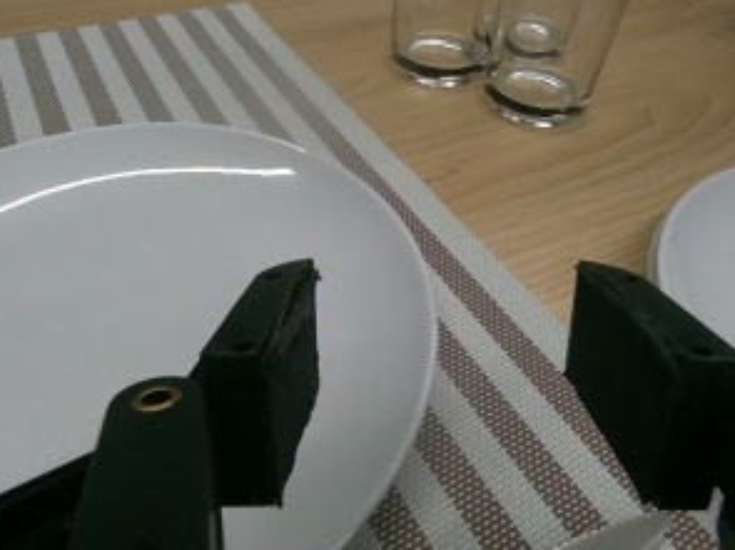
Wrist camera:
From the camera's point of view, how much farther is the point at column 66, row 105 than the point at column 168, row 172?
(A) 24 millimetres (B) 49 millimetres
B

Which one's nearer, the point at column 95, row 155 or the point at column 355, row 506?
(A) the point at column 355, row 506 (B) the point at column 95, row 155
A

i need the depth for the point at column 367, row 250
(A) 197 millimetres (B) 406 millimetres
A

